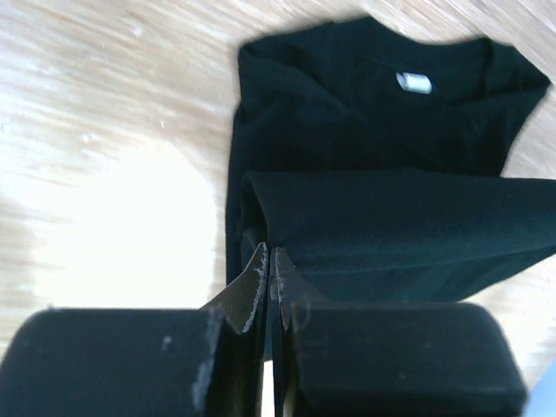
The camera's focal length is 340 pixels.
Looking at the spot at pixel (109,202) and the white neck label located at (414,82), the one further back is the white neck label located at (414,82).
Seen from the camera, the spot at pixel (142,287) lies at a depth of 270 millimetres.
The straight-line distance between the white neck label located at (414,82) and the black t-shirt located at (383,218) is 138 millimetres.
